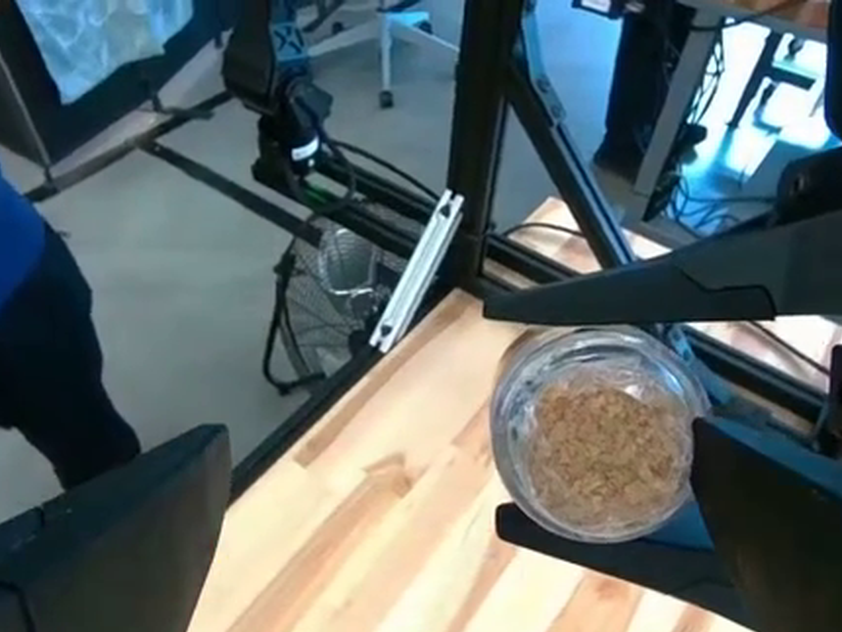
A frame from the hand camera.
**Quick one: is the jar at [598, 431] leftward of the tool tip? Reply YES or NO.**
NO

